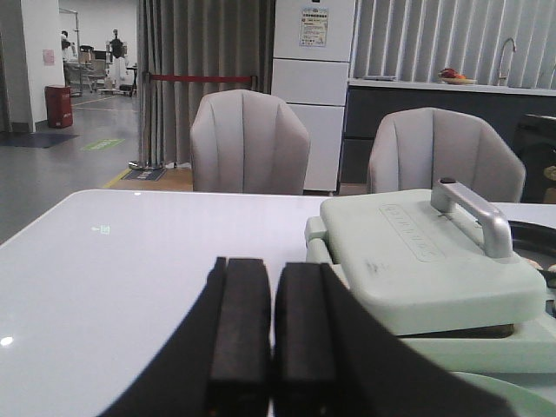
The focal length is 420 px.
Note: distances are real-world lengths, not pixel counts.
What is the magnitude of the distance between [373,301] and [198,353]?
0.303 m

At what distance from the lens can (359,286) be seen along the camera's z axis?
37.6cm

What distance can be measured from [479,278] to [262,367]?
0.345 m

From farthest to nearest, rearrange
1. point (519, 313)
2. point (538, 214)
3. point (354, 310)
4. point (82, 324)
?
point (538, 214) → point (82, 324) → point (519, 313) → point (354, 310)

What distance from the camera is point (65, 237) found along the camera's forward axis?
0.656 metres

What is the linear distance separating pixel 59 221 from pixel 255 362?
2.408 feet

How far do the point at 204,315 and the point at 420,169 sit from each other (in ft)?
4.655

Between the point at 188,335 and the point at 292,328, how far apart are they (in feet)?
0.071

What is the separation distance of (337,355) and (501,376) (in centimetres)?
39.5

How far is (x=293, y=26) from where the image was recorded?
3131 millimetres

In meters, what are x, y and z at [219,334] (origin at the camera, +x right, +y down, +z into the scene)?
(-0.012, 0.028, 0.083)

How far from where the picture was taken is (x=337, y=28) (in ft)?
10.238

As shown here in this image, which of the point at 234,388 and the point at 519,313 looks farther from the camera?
the point at 519,313

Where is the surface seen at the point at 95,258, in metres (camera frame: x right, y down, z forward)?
(-0.253, 0.096, 0.595)

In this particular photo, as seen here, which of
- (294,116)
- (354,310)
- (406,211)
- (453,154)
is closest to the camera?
(354,310)

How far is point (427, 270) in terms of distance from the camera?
38.6 cm

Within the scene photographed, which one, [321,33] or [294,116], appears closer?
[294,116]

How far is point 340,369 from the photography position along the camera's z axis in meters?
0.076

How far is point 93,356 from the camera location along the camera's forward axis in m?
0.402

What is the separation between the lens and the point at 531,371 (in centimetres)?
37.9

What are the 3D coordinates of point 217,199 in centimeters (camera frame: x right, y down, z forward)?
(-12.5, 2.1, 87.3)

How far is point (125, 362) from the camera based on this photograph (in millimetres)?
397

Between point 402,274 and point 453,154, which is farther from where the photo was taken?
point 453,154
